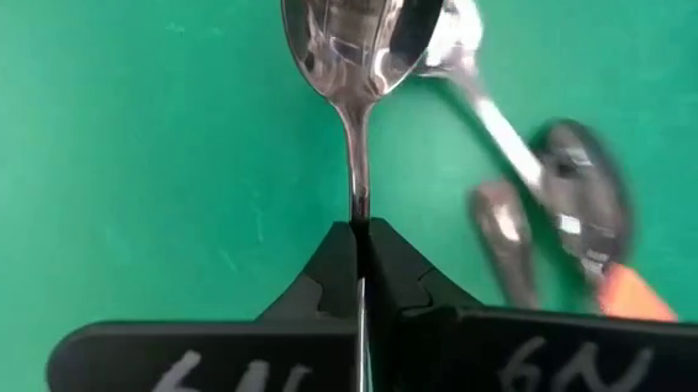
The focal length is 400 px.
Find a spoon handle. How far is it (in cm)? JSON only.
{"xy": [464, 75], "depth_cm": 14.5}
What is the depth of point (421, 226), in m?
0.154
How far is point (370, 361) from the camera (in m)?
0.084
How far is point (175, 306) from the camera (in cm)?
15.9
